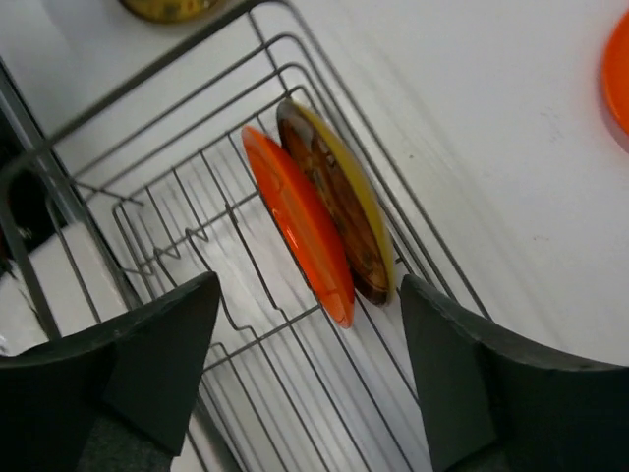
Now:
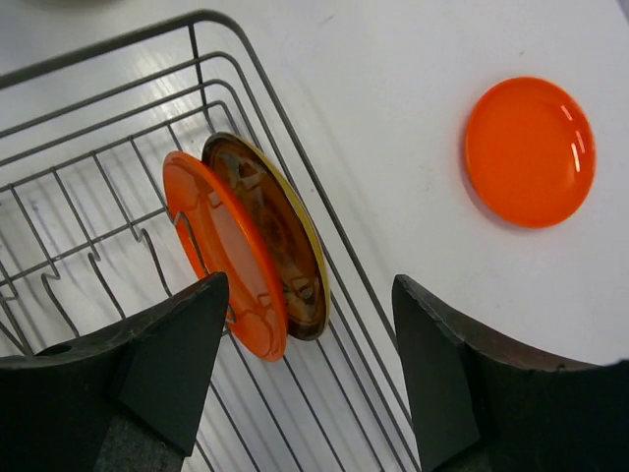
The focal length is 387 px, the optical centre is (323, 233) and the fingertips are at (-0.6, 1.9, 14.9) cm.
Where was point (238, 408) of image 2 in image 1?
[333, 373]
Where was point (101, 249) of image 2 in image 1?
[212, 232]
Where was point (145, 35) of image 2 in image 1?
[213, 29]
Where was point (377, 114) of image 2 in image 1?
[475, 66]
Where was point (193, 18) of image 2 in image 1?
[249, 4]
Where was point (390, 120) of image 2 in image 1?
[493, 70]
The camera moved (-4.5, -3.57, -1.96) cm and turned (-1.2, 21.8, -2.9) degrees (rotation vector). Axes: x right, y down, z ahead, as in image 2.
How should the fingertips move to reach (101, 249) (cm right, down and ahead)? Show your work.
Same point in image 1: (212, 232)
Lens distortion: small
With the camera's turn undone = (212, 232) rotated by (1.2, -21.8, 2.9) degrees = (23, 212)
Disparity in x = 23 - 101 = -78 px
Pixels from centre = 23 - 323 = -300 px
Depth = (focal length * move right - pixels from centre * move ahead) / disparity = (387 * (-4.5) - (-300) * (-1.96)) / (-78) = (-1741.5 - 588) / (-78) = -2329.5 / (-78) = 29.9 cm
Right of the camera: about -17.3 cm
Down from the camera: about 1.3 cm
Offset = (right, down, depth) - fingertips = (-17.3, 1.3, 29.9) - (-0.6, 1.9, 14.9) = (-16.7, -0.6, 15.0) cm
Would closing now pinch that exact spot? no
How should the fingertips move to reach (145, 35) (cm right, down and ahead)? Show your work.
Same point in image 1: (213, 29)
Lens distortion: small
With the camera's turn undone = (213, 29) rotated by (1.2, -21.8, 2.9) degrees = (36, -37)
Disparity in x = 36 - 145 = -109 px
Pixels from centre = 36 - 323 = -287 px
Depth = (focal length * move right - pixels from centre * move ahead) / disparity = (387 * (-4.5) - (-287) * (-1.96)) / (-109) = (-1741.5 - 562.52) / (-109) = -2304.02 / (-109) = 21.1 cm
Right of the camera = (x - centre x) * depth / focal length = (145 - 323) * 21.1 / 387 = -9.7 cm
Down from the camera = (y - centre y) * depth / focal length = (35 - 233) * 21.1 / 387 = -10.8 cm
Offset = (right, down, depth) - fingertips = (-9.7, -10.8, 21.1) - (-0.6, 1.9, 14.9) = (-9.1, -12.7, 6.2) cm
Would closing now pinch that exact spot? no
